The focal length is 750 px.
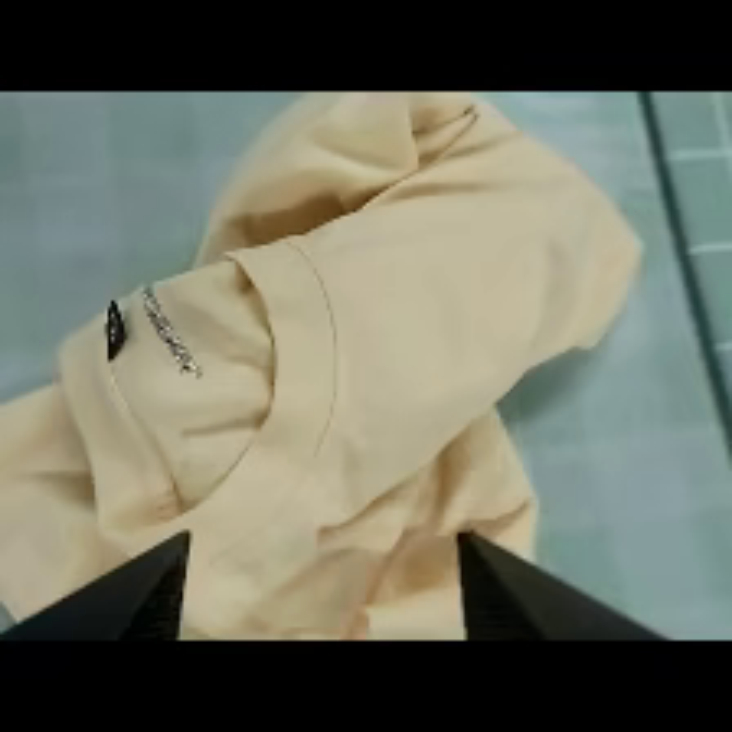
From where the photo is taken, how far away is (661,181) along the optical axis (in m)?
0.377

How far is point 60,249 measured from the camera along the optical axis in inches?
14.21

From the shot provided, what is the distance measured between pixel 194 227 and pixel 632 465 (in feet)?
0.788

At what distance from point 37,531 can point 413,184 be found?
0.220 m

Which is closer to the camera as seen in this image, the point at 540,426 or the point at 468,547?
the point at 468,547

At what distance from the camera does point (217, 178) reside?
368 millimetres

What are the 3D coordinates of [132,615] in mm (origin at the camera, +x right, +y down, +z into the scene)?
(-36, 41, 147)

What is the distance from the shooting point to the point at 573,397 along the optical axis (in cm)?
36.1

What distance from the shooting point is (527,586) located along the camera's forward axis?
0.514 ft

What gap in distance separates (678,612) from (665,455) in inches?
2.85

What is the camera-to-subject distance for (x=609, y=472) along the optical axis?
0.355 meters

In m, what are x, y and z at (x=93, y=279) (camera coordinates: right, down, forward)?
(-0.108, -0.061, 0.360)

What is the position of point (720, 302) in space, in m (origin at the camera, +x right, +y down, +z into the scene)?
(0.198, -0.051, 0.370)

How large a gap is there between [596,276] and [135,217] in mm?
218

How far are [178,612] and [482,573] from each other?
0.242ft

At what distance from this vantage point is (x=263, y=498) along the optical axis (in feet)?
0.941

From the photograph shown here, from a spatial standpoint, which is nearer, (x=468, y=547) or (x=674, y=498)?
(x=468, y=547)

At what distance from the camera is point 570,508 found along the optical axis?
1.153ft

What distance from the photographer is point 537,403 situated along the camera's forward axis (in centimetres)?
36.1

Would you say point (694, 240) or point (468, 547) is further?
point (694, 240)

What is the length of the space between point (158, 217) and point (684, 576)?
301mm
